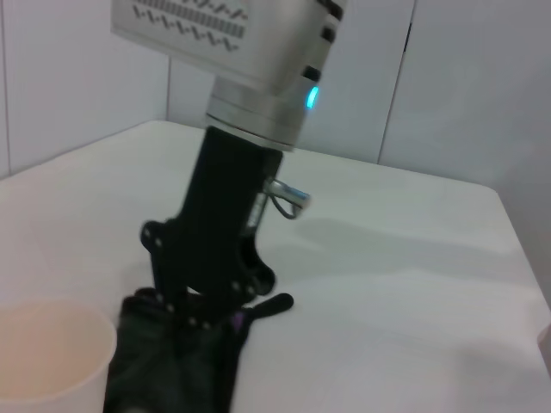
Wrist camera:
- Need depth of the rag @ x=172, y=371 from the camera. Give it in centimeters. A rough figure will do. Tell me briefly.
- Looking through the camera, the rag @ x=172, y=371 is about 35 centimetres away.
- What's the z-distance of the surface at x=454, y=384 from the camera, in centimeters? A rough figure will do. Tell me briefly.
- The distance between the lens and the surface at x=454, y=384 is 38 centimetres.
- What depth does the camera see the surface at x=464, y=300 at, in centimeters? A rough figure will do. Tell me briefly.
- The range from the camera to the surface at x=464, y=300 is 50 centimetres.
